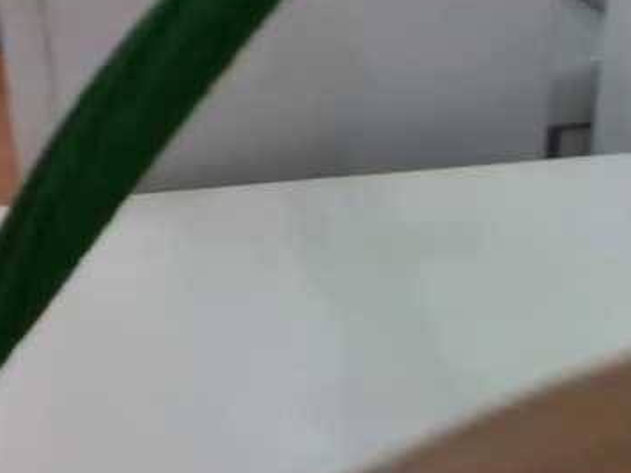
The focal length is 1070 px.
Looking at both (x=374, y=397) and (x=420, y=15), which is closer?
(x=374, y=397)

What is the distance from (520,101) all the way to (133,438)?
1.594ft

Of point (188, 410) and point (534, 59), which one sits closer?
point (188, 410)

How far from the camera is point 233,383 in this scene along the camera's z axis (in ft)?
1.823

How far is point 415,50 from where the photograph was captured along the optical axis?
827mm

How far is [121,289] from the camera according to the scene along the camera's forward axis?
0.656 m

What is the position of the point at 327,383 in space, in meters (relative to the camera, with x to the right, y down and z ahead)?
(0.006, 0.076, 0.553)

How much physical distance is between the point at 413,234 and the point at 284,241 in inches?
3.40

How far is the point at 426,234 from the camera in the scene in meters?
0.714

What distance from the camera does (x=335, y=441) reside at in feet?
1.665

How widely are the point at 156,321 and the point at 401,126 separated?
312mm

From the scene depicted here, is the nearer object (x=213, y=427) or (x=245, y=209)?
(x=213, y=427)

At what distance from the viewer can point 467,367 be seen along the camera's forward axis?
563mm

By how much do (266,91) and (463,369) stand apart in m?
0.326

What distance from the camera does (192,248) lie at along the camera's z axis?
70.6 centimetres

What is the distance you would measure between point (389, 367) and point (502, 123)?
0.371 metres

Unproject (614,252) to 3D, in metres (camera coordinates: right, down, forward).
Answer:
(0.191, 0.010, 0.679)

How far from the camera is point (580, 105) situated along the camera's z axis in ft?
3.071

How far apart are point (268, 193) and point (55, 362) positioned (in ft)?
0.814

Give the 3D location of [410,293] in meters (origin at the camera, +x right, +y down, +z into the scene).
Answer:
(0.057, 0.034, 0.638)

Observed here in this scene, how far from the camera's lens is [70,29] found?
2.453ft
